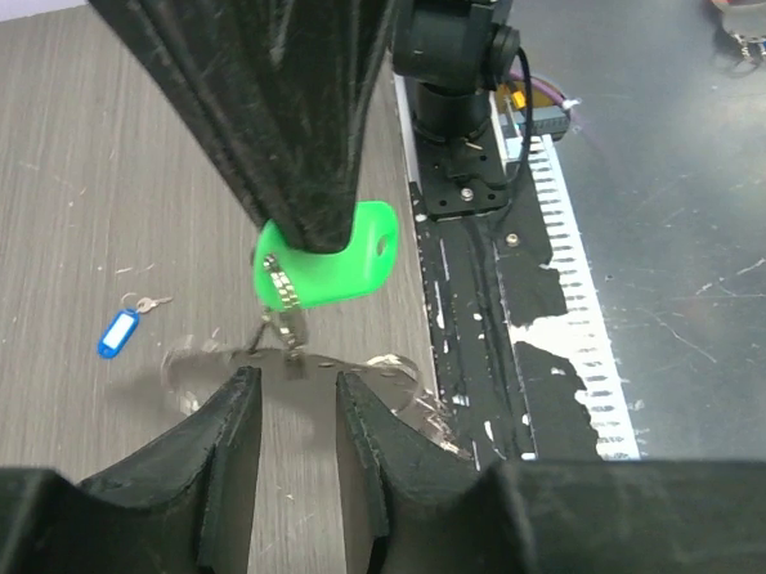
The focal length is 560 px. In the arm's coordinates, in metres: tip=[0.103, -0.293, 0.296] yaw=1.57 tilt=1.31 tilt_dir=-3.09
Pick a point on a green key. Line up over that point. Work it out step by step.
Green key: pixel (334, 277)
Going straight down, the gripper lands at: (376, 499)
Gap right in the picture: about 0.016 m (measured parallel to the ground, though from here the point appears left of the landing spot)
Gap up in the picture: about 0.009 m
Picture right, in the arm's axes = (cos(yaw), sin(yaw)) = (cos(1.57), sin(1.57)) = (0.001, 1.000)
Picture up, in the arm's axes = (-sin(yaw), cos(yaw)) = (-1.000, 0.001)
Move = gap right * picture right + gap up * picture up = 0.016 * (0.001, 1.000) + 0.009 * (-1.000, 0.001) = (-0.009, 0.016) m
Goal = tip + move = (0.103, -0.293) + (-0.009, 0.016) = (0.094, -0.277) m
Length of the move = sqrt((-0.009)^2 + 0.016^2) = 0.018 m
Lined up to begin with (within 0.02 m)? 0.018 < 0.02, so yes
